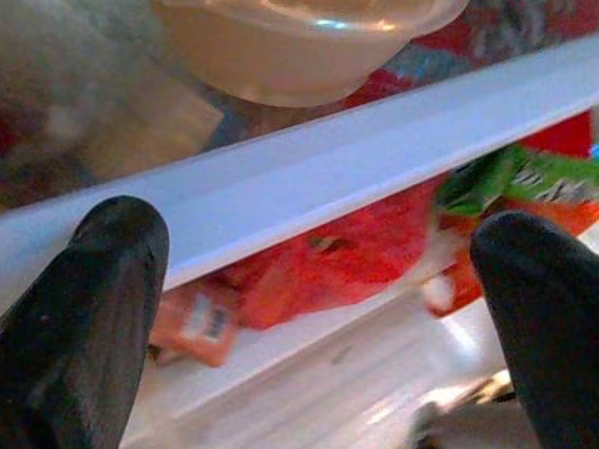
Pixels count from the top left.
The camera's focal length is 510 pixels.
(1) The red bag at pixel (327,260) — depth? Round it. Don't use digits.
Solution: Thirty-three centimetres.
